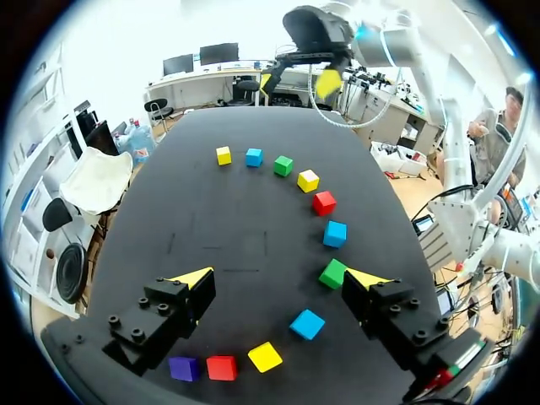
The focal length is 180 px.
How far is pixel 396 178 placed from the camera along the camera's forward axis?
5.627ft

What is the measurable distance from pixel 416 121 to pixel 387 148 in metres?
0.76

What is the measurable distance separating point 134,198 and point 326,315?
45.1 centimetres

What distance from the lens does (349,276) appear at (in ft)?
0.31

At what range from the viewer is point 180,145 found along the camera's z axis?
17.85 inches

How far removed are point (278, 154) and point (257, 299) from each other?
341 millimetres

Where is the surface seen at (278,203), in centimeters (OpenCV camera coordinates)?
(0.1, -0.5, 33.8)

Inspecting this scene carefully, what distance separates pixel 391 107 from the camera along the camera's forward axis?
4.624ft

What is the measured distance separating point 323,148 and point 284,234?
303mm

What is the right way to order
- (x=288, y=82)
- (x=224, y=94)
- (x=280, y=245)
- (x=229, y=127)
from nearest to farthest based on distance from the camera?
(x=280, y=245), (x=229, y=127), (x=288, y=82), (x=224, y=94)

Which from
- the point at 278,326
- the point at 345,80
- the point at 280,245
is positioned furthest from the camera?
the point at 345,80

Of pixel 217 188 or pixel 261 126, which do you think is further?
pixel 261 126

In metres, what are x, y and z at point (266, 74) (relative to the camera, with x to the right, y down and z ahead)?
(-0.019, -0.208, 0.225)

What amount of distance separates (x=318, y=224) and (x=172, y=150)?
44.8 centimetres

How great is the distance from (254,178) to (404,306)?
0.36m

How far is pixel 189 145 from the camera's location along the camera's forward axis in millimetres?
453

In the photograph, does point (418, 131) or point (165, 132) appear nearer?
point (418, 131)

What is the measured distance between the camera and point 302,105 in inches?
98.33

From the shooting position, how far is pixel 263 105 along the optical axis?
7.495 ft

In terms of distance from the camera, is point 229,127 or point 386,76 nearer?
point 229,127

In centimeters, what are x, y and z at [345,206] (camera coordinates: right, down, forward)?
(13.8, 0.0, 34.7)

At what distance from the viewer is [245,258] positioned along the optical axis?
263 mm

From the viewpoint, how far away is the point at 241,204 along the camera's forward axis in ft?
1.08
